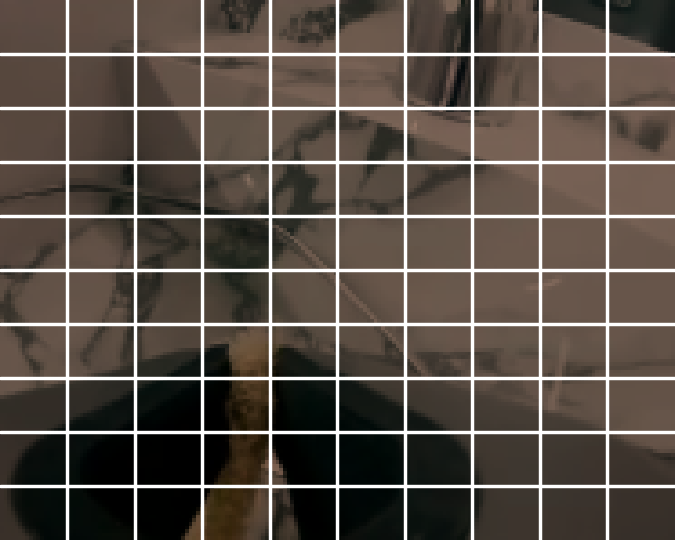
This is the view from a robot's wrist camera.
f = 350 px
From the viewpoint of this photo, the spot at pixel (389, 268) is 142 millimetres away.
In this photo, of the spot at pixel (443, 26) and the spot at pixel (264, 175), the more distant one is the spot at pixel (264, 175).
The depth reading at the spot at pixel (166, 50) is 153 millimetres.
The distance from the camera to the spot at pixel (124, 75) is 170 millimetres.
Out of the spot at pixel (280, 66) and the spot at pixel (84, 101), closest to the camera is the spot at pixel (280, 66).
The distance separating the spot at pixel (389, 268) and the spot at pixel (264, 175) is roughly 68 millimetres.
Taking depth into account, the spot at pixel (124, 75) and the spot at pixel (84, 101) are 32 millimetres apart.
